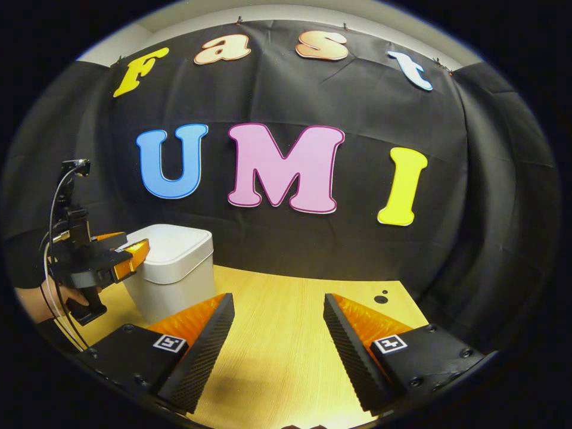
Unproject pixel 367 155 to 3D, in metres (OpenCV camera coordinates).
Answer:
(0.251, -0.204, 0.520)

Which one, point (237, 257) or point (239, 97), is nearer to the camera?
point (239, 97)

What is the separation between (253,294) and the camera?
1.961ft

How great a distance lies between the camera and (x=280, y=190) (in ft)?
1.889

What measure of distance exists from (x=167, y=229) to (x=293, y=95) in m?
0.576

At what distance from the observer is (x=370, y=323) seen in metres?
0.088

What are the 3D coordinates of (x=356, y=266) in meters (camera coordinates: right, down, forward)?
(0.271, 0.224, 0.669)

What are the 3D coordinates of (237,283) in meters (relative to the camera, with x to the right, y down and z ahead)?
(-0.179, 0.295, 0.650)

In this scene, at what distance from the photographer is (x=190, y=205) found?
0.629m

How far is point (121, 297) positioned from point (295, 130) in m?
0.860

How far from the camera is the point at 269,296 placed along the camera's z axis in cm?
59.5

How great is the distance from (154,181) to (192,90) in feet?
1.375

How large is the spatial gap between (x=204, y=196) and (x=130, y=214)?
41.6cm

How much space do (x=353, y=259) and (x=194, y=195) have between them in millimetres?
632

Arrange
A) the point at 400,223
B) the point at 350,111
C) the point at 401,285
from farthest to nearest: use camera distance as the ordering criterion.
1. the point at 401,285
2. the point at 400,223
3. the point at 350,111

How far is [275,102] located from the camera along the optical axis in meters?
0.496

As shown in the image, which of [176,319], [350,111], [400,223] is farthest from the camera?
[400,223]

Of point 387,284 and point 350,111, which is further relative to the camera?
point 387,284

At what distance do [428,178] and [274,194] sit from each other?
0.549 meters

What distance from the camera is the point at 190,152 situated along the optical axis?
55.4 centimetres

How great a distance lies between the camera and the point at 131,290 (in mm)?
301

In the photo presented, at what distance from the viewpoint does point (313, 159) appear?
533 millimetres
